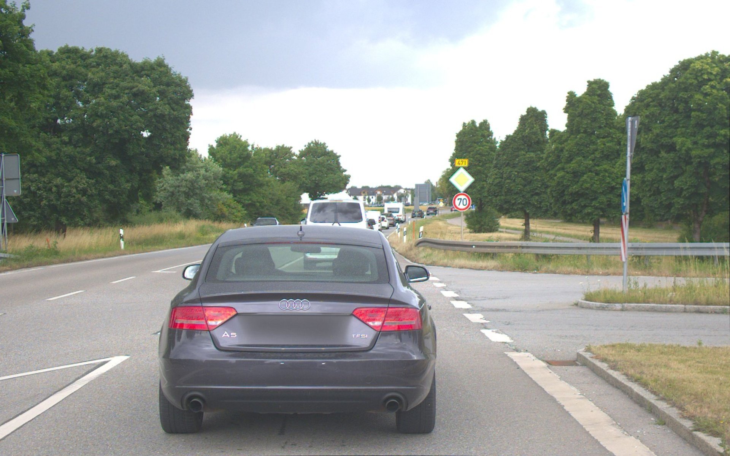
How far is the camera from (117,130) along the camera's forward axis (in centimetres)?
6507

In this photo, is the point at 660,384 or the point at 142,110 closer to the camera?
the point at 660,384

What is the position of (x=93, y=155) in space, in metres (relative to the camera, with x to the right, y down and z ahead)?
(-13.47, -3.39, 65.13)

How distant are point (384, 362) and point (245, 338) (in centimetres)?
84

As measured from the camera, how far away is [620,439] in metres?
8.79

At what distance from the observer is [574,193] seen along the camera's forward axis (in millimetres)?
79885

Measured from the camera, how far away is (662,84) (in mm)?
63727

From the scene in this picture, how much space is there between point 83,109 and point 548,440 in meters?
59.6

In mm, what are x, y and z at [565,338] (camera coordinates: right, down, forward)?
(2498, 1403, 16063)

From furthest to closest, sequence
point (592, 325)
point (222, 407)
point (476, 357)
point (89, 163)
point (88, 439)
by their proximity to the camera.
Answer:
point (89, 163) → point (592, 325) → point (476, 357) → point (88, 439) → point (222, 407)

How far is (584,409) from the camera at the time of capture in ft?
33.0

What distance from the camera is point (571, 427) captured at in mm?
9221

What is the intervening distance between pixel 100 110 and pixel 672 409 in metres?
59.0

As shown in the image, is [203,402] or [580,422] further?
[580,422]

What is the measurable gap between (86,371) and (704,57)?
53.1 meters

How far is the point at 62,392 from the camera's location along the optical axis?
426 inches

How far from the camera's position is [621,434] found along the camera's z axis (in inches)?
351

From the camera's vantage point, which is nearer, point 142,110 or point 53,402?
point 53,402

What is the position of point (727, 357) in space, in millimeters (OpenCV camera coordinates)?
(3652, 1331, 13026)

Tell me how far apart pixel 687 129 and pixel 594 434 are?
54066mm

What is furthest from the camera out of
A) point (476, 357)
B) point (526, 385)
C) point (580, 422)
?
point (476, 357)

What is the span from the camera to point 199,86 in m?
69.0

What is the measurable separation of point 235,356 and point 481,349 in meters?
7.24
